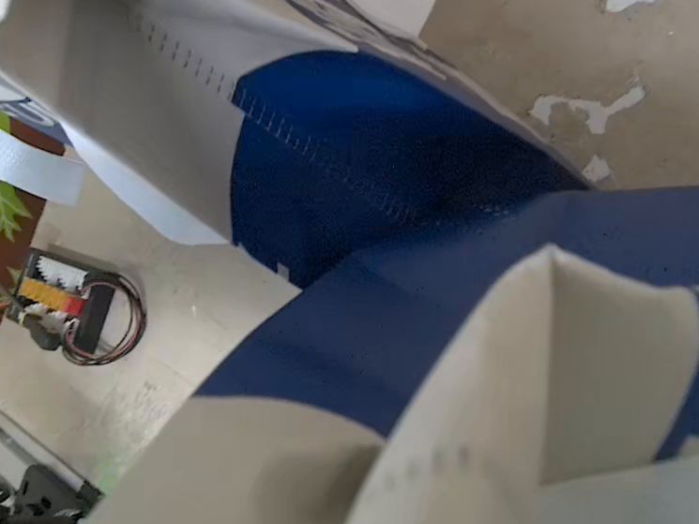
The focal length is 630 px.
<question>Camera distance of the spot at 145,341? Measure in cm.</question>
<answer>51.8cm.</answer>
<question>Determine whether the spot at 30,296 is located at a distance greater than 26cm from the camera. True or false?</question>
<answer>True.</answer>
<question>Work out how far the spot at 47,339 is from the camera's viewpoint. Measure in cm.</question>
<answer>55.3cm.</answer>
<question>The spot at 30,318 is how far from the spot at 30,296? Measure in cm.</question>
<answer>2.9cm.</answer>
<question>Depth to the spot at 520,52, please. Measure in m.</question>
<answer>0.368m.</answer>
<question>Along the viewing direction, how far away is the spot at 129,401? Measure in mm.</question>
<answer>512mm.</answer>
